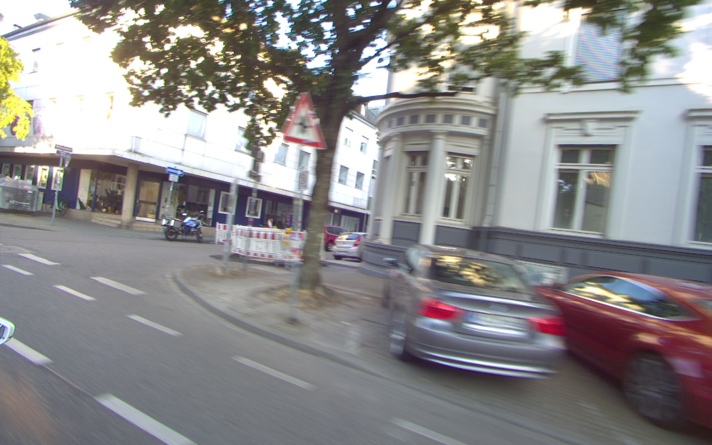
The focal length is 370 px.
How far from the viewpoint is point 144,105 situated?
972 centimetres

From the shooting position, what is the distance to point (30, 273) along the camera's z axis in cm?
658

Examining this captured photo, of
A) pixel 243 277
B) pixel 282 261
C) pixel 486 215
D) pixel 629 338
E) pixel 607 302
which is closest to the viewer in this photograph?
pixel 629 338

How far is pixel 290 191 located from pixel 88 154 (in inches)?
495

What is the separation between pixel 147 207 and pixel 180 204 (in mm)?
2396

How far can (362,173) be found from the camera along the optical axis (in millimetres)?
34098

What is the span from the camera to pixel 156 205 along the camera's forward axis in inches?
833

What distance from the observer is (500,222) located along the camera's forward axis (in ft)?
32.8

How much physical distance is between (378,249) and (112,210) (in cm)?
1720

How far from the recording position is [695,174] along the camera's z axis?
8.16 metres

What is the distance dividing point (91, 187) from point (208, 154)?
8975 mm

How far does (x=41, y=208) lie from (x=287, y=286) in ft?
73.0

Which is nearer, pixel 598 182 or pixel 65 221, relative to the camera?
pixel 598 182

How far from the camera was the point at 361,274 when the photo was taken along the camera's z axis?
12215mm

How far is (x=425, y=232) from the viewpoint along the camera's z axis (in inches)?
434

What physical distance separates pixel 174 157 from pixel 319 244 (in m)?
15.9

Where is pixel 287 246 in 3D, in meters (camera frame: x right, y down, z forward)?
(-2.21, 0.42, 11.47)

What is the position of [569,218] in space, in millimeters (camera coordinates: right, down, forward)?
(7134, -433, 12332)

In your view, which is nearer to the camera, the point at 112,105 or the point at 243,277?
the point at 243,277

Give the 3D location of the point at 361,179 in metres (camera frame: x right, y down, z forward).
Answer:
(0.38, -4.84, 34.55)

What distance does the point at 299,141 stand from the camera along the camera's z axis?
524cm

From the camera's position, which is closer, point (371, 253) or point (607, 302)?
point (607, 302)

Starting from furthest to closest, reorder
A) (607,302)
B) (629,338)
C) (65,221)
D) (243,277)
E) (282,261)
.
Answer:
(65,221) → (282,261) → (243,277) → (607,302) → (629,338)
